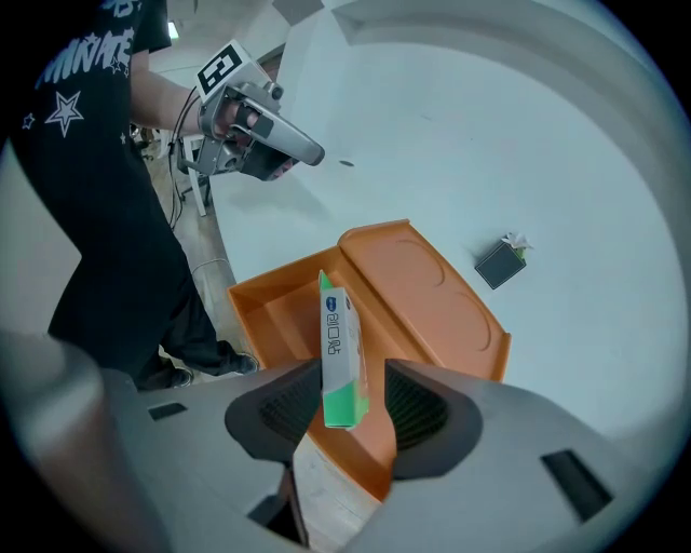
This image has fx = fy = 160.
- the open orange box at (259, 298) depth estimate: 7.2 inches
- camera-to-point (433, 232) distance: 19.4 inches
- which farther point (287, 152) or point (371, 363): point (371, 363)
